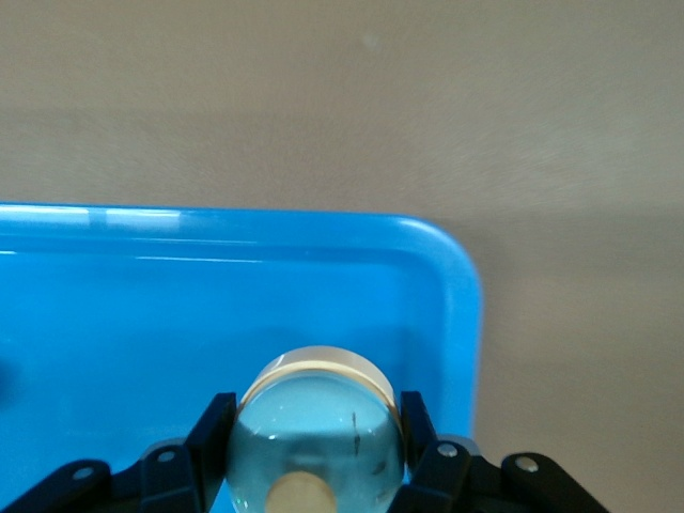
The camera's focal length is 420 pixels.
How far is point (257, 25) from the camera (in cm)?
18.2
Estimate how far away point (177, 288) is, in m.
0.20
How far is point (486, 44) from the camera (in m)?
0.18
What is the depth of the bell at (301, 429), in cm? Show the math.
Physical size ~ 5.4 cm
Opposite edges: (232, 429), (402, 429)
Size in the image = 402 - 232 = 170 px
Depth = focal length * physical size / size in the image = 420 * 5.4 / 170 = 13.3 cm
